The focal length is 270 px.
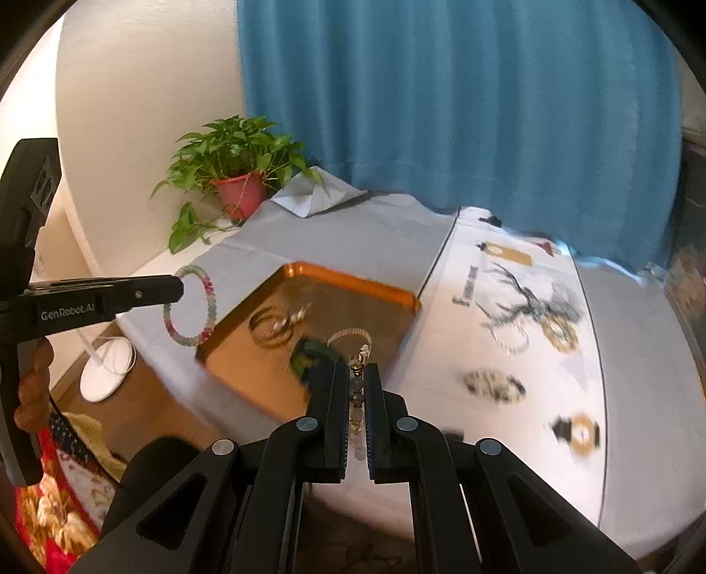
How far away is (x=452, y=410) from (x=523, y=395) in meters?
0.094

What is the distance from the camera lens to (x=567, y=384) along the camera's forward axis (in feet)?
0.846

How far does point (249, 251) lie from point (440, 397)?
0.478 m

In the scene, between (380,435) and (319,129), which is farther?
(319,129)

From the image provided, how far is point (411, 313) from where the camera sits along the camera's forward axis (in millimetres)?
385

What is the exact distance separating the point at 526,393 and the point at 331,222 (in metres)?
0.554

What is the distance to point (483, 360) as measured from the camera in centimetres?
30.8

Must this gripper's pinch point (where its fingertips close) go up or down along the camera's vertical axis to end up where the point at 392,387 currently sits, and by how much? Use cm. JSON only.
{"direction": "down", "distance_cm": 6.3}

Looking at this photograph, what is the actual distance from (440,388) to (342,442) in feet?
0.791

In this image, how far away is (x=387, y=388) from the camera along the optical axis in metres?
0.292

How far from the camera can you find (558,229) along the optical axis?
501 millimetres

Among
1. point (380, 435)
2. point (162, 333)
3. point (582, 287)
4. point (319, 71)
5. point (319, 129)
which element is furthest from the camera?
point (319, 129)

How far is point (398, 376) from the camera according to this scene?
0.303 m

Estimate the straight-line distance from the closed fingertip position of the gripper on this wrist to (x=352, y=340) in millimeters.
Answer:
222

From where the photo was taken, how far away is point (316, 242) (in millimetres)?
571

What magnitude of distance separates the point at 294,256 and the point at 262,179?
268 millimetres

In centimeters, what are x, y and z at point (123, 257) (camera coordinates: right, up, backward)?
(-59.9, 10.7, -51.3)

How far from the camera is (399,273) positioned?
46.3 cm

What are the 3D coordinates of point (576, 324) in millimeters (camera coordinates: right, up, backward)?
(365, -42, -335)

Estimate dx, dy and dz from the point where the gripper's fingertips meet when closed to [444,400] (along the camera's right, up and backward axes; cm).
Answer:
(9.8, -7.5, -14.2)

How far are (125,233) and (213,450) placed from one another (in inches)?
28.77

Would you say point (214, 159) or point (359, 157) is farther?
point (359, 157)

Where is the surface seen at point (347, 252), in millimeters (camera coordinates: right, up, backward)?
(-13, 91, -531)

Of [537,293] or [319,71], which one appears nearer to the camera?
[537,293]

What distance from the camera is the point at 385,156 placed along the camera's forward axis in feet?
2.159

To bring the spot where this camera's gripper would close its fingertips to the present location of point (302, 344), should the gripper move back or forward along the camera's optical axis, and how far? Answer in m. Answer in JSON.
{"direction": "forward", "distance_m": 0.136}

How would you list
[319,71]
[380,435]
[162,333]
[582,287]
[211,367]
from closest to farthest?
[380,435] < [211,367] < [162,333] < [582,287] < [319,71]
